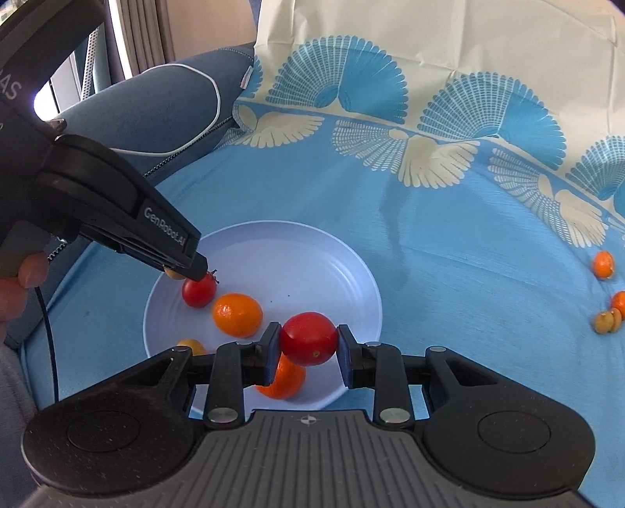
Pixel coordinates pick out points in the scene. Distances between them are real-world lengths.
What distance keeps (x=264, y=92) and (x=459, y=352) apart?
20.23 inches

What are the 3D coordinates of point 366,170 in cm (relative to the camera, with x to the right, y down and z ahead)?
(7.7, -12.3, 37.7)

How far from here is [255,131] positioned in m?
0.485

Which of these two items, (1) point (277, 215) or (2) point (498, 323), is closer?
(2) point (498, 323)

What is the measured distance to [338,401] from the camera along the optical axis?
0.192 m

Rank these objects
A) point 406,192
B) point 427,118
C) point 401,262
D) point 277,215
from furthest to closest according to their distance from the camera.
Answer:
point 427,118, point 406,192, point 277,215, point 401,262

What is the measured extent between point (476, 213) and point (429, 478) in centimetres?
36.2

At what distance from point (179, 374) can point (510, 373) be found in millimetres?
248

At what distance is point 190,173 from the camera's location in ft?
1.269

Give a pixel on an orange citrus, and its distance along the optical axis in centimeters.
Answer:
(237, 315), 21.0 centimeters

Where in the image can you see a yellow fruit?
[191, 346]

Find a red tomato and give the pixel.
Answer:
(198, 291)

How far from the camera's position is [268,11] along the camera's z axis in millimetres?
403

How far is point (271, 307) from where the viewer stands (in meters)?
0.244

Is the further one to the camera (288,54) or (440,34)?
(288,54)

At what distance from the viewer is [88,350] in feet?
0.685

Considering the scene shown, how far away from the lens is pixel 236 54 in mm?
472

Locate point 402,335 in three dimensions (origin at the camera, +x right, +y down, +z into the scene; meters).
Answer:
(0.076, 0.060, 0.228)

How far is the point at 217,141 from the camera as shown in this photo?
468mm

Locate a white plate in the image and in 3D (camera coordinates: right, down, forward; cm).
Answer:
(332,274), at (2.0, 1.0, 26.1)

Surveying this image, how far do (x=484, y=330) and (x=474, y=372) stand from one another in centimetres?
18.7
